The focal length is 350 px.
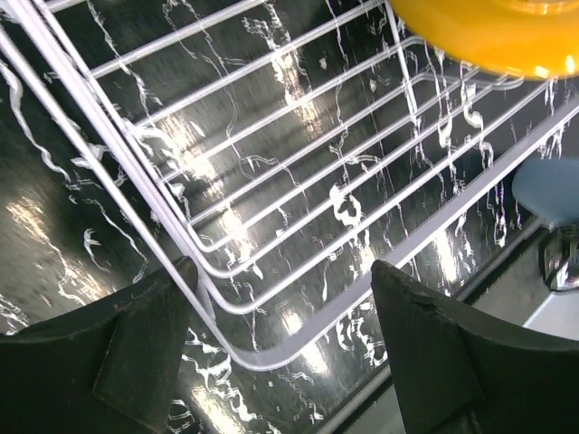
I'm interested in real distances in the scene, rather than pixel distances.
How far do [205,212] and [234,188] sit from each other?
2.5 centimetres

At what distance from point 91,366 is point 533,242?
0.541 m

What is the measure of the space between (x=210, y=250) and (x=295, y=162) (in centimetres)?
8.7

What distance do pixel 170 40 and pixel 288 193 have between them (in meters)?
0.122

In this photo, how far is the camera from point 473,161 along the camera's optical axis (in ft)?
1.187

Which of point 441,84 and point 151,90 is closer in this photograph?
point 151,90

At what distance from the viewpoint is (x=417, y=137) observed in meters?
0.313

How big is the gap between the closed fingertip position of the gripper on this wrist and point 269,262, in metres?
0.120

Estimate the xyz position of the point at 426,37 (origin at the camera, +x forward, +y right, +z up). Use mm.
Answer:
(200, 78, 105)

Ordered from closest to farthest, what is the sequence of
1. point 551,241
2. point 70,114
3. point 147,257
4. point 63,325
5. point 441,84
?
1. point 63,325
2. point 70,114
3. point 147,257
4. point 441,84
5. point 551,241

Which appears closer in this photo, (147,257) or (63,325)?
(63,325)

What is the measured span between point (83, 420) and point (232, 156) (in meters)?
0.183

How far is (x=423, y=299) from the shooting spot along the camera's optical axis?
9.8 centimetres

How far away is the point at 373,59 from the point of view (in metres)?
0.269

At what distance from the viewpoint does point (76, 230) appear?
0.648ft

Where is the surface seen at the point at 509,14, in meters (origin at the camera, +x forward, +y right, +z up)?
(0.190, 0.119, 0.112)

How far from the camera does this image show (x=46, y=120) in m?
0.179

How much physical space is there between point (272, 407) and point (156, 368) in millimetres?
238

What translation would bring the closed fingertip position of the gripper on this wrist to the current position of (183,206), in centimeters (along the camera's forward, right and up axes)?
(7.5, -6.7, 2.8)

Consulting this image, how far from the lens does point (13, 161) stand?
0.578 feet

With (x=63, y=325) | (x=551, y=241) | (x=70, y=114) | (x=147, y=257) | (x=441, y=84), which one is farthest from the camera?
(x=551, y=241)

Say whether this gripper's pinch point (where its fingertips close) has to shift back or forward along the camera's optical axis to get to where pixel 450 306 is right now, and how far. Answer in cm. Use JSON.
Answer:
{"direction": "back", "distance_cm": 5.5}

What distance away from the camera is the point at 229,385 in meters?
0.277

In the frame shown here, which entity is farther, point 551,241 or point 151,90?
point 551,241

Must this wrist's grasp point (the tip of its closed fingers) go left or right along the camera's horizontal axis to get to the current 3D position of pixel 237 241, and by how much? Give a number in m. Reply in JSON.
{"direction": "left", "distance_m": 0.036}

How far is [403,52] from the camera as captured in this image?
28.3 cm

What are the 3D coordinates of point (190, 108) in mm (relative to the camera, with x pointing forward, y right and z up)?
(212, -61, 68)
